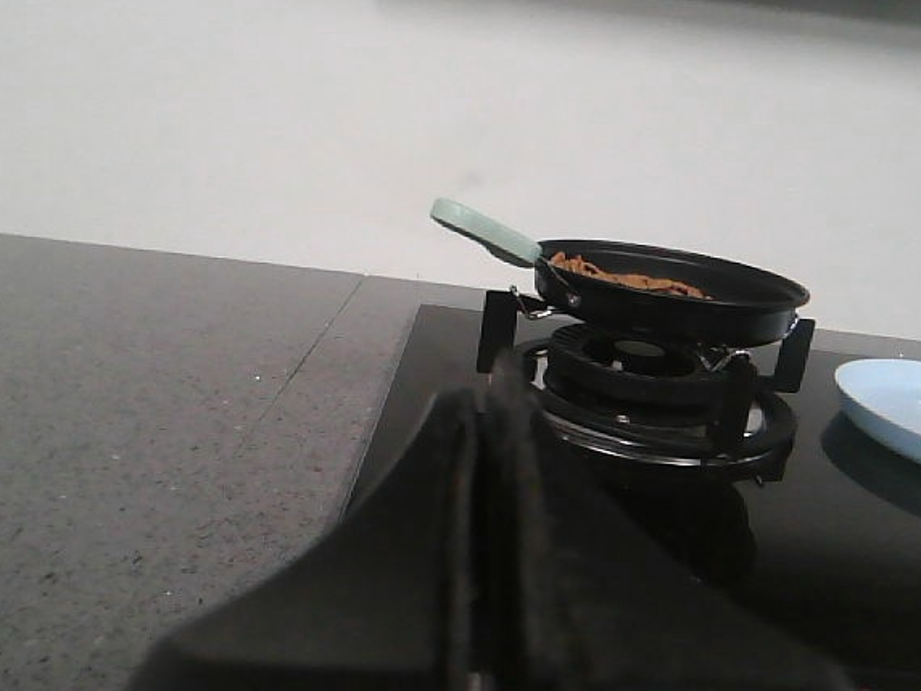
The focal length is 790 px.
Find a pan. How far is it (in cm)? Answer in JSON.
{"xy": [746, 287], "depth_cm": 50.6}
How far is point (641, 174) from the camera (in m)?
0.733
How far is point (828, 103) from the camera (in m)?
0.716
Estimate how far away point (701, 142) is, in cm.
72.5
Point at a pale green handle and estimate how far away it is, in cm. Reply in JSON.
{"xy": [503, 240], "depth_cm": 39.3}
